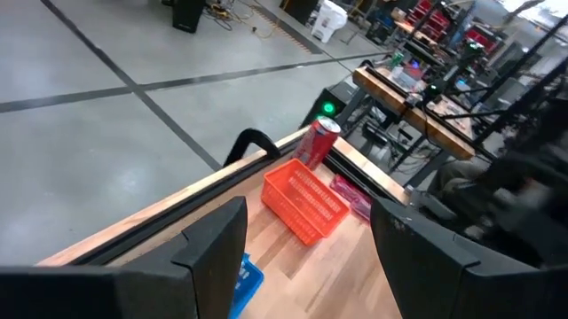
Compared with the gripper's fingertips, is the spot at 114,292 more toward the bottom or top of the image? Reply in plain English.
The spot at 114,292 is nearer the bottom of the image than the gripper's fingertips.
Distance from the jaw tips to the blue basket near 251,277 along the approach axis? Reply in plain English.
Along the gripper's pointing direction, the blue basket near 251,277 lies ahead of the fingertips by 19.8 centimetres.
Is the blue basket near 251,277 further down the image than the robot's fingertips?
Yes.
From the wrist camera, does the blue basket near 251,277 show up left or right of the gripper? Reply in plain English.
For alignment with the blue basket near 251,277, the direction of travel is left.
